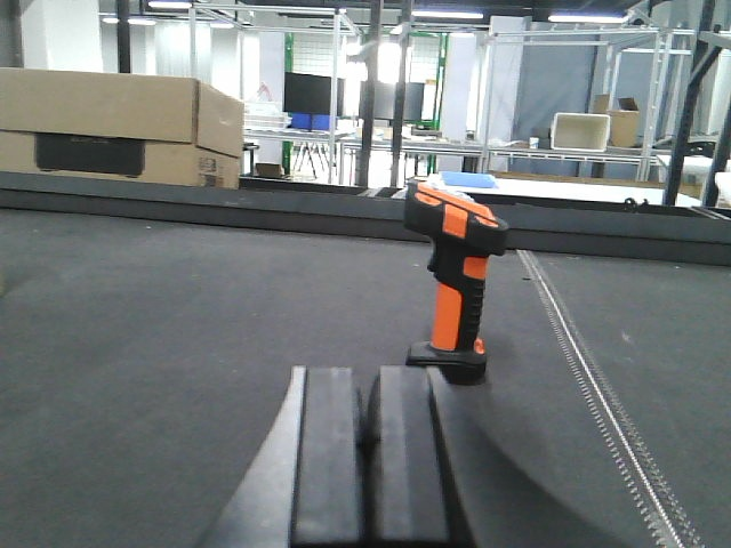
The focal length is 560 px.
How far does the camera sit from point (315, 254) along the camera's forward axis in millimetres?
973

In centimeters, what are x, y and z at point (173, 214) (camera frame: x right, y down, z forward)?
(-37.3, -8.4, 110.9)

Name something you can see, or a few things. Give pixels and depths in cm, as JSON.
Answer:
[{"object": "scanner gun", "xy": [457, 275], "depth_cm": 48.0}]

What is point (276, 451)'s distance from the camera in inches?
3.61

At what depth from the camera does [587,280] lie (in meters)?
0.879

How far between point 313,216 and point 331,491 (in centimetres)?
100.5

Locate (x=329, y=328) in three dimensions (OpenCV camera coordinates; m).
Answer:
(-0.039, 0.082, 0.648)

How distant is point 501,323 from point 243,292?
0.337 metres

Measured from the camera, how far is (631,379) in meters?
0.555

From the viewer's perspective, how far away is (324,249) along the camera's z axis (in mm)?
1001

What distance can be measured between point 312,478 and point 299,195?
1012 mm

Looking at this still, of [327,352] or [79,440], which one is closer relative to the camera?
[79,440]

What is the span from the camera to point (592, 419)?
478 mm

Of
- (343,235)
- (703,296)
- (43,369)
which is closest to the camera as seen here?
(43,369)

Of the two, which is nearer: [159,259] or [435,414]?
[435,414]

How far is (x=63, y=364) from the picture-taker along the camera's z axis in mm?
533

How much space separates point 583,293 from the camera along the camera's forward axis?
814 millimetres

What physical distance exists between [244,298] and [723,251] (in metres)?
0.817
